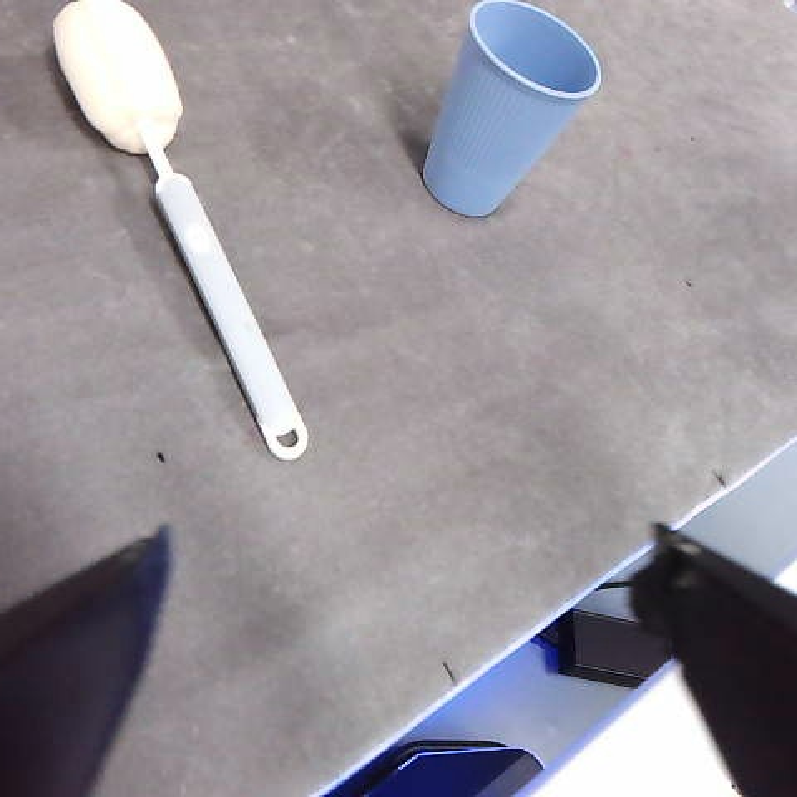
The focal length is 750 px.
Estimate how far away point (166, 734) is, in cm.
27.9
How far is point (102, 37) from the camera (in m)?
0.391
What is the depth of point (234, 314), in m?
0.370
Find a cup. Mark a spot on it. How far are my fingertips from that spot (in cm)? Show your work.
Where the fingertips would meet: at (410, 551), depth ≈ 13.3 cm
Cup: at (507, 108), depth ≈ 42.2 cm
Ahead = object depth − fingertip depth = 42.2 − 13.3 = 28.9 cm
Right of the fingertips ≈ 5.4 cm
Down from the fingertips ≈ -18.9 cm
Distance = √(ahead² + right² + down²) = √(28.9² + 5.4² + (-18.9)²) = 35.0 cm
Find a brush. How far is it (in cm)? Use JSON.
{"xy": [191, 233], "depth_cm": 38.3}
